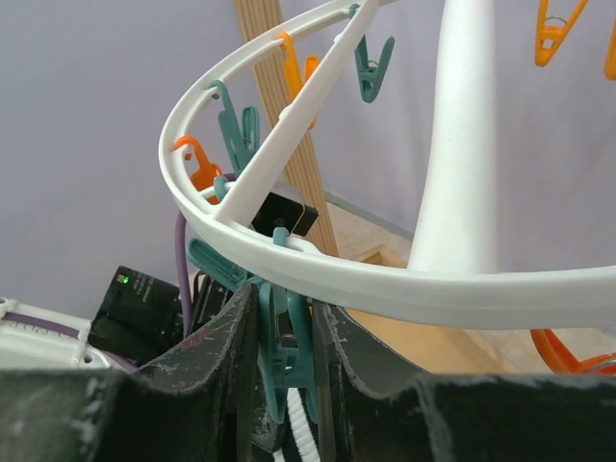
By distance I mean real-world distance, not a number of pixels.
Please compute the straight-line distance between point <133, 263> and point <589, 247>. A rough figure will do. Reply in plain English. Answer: Point <133, 263> and point <589, 247> sit about 80 cm from each other.
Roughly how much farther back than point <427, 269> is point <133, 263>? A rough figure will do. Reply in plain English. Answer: From the viewpoint, point <133, 263> is farther than point <427, 269> by approximately 75 cm.
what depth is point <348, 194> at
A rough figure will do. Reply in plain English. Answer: Along the camera's viewing axis, point <348, 194> is 94 cm out.
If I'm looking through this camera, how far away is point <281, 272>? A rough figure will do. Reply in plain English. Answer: The picture puts point <281, 272> at a depth of 12 cm.
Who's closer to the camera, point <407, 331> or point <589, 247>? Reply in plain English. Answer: For point <407, 331> versus point <589, 247>, closer to the camera is point <589, 247>.
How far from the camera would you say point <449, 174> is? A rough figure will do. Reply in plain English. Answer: Relative to the camera, point <449, 174> sits at a depth of 14 cm.
